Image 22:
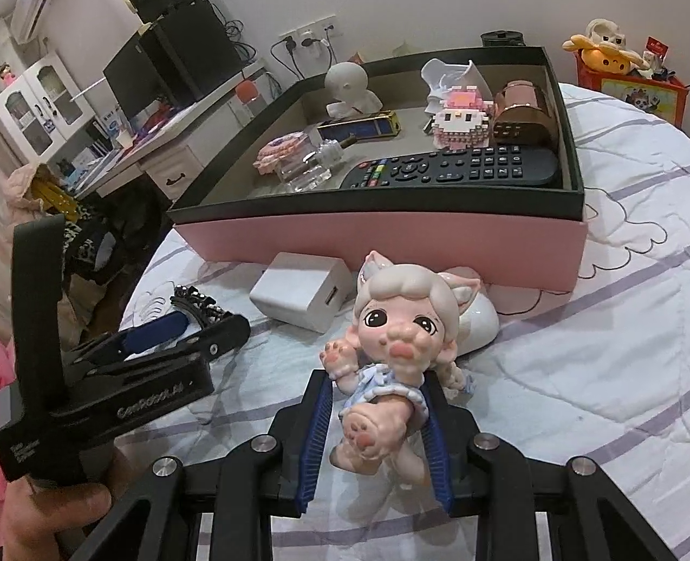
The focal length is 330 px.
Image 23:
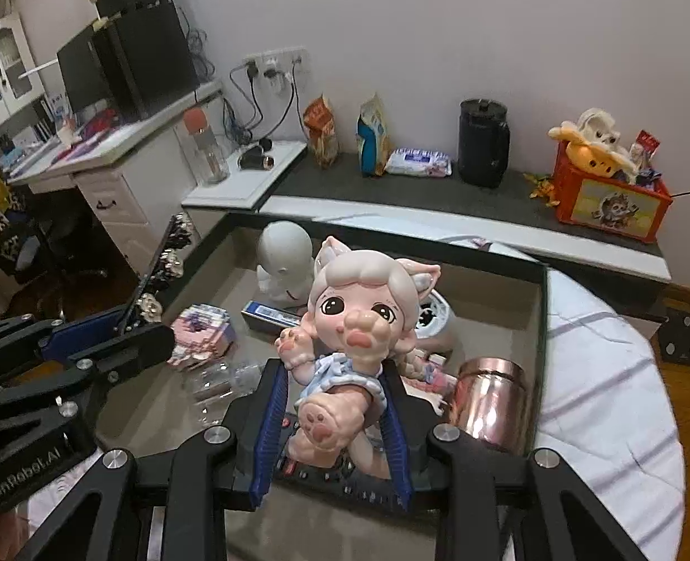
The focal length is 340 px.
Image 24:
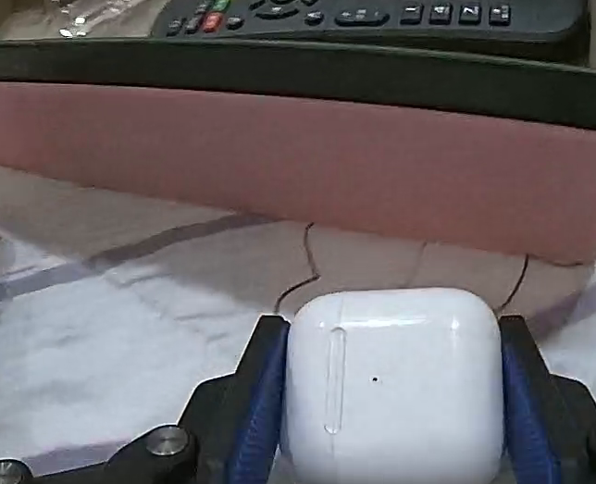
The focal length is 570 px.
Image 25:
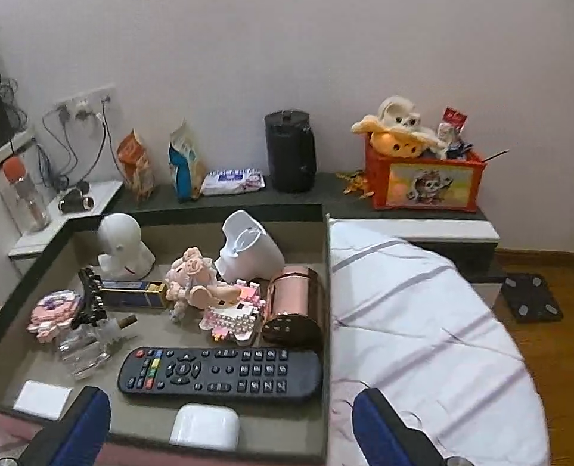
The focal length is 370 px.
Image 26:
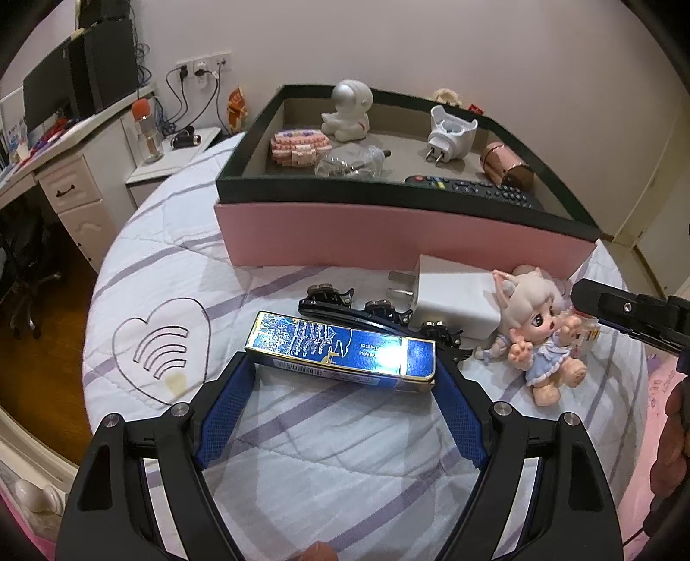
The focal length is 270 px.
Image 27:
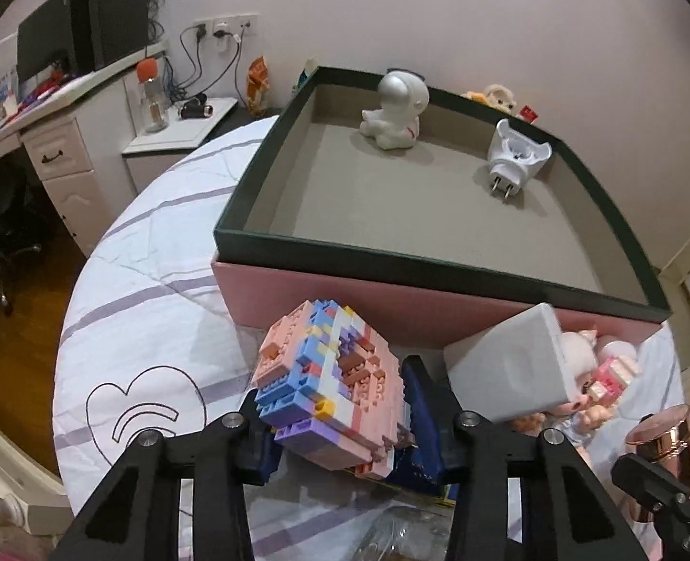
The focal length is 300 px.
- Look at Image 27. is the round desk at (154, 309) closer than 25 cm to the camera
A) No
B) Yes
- B
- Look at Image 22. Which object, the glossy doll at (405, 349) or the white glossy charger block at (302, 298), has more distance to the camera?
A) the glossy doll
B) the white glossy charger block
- B
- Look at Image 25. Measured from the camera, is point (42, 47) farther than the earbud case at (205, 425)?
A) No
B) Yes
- B
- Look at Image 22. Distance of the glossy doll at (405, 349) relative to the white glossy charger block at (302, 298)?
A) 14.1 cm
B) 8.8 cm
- B
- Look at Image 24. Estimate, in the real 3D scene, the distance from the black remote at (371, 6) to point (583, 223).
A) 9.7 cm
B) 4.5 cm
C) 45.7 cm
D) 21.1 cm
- A
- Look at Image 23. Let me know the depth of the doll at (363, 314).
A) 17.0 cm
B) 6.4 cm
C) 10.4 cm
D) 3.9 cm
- C
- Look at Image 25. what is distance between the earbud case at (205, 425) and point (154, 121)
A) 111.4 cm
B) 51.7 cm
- A
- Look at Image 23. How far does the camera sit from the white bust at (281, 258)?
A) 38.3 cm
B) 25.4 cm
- B
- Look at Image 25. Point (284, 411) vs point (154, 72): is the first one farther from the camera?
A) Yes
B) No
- B
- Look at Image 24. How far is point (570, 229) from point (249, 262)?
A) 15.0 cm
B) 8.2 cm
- B
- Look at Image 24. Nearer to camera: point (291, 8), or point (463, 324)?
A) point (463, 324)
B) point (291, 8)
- A
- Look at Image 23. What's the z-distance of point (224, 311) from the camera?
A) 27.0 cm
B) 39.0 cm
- A
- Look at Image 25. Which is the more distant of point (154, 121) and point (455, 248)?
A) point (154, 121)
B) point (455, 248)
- A
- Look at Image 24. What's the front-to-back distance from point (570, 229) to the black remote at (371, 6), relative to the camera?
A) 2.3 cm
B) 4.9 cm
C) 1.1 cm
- B
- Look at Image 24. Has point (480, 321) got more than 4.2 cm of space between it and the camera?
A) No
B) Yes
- B
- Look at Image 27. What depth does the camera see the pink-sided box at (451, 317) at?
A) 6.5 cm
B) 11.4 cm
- B
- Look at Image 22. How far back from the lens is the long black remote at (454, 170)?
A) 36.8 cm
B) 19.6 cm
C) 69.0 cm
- B
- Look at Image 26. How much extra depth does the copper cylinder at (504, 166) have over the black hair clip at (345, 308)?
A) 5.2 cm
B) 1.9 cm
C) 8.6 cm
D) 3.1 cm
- C
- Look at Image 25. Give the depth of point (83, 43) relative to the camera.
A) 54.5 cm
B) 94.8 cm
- B
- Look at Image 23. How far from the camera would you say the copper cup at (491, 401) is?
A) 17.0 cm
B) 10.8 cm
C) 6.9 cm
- A
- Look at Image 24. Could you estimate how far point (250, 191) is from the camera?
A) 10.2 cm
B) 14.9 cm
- B
